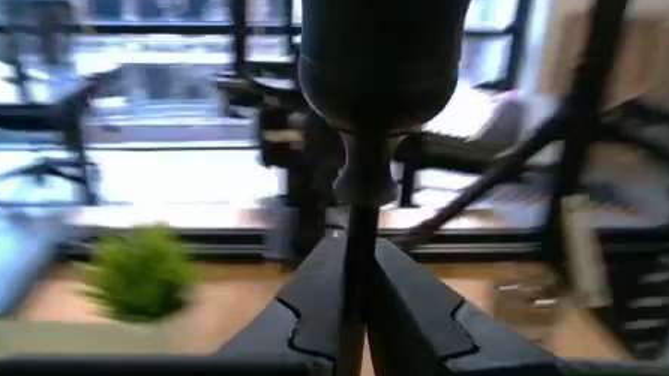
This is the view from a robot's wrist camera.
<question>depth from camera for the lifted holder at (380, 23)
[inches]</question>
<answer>Approximately 2.9 inches.</answer>
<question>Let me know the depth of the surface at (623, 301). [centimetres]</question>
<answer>It's 79.1 centimetres away.</answer>
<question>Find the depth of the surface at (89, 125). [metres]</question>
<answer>Approximately 2.167 metres.</answer>
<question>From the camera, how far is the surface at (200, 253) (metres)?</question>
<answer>Roughly 0.707 metres.</answer>
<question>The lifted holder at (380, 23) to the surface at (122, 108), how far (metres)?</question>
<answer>That's roughly 3.700 metres.</answer>
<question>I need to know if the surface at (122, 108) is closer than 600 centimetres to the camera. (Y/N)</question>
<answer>Y</answer>
